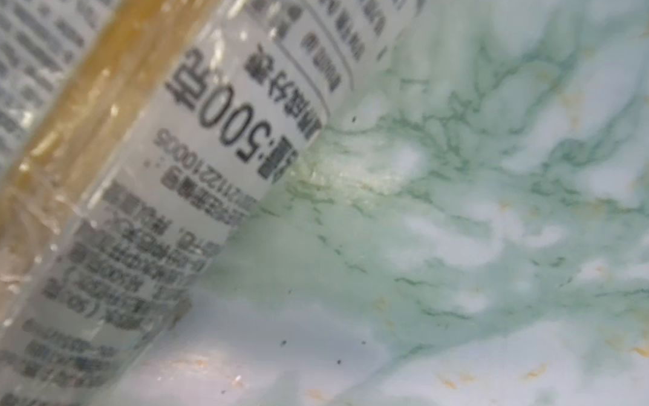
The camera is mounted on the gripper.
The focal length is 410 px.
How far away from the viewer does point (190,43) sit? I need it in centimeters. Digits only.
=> 6.2
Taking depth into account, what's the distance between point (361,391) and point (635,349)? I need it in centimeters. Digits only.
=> 9.2
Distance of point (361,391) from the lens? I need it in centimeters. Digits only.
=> 12.1
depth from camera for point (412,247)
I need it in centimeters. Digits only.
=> 11.7
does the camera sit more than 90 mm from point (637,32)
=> Yep
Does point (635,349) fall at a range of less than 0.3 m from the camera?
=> Yep
